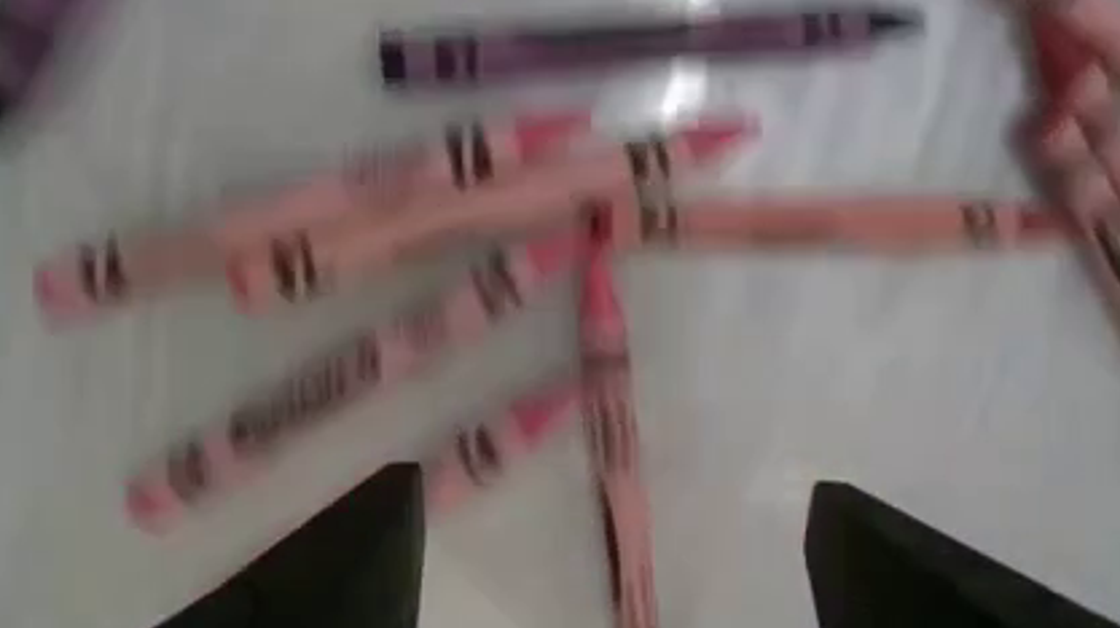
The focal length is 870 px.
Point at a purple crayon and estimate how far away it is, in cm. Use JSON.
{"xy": [476, 57], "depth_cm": 13.7}
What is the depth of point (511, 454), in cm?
15.3
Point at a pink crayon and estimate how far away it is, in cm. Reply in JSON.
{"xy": [124, 269], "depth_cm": 13.5}
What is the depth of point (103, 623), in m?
0.143
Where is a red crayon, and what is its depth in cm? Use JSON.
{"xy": [608, 371], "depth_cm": 15.5}
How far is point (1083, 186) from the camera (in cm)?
16.5
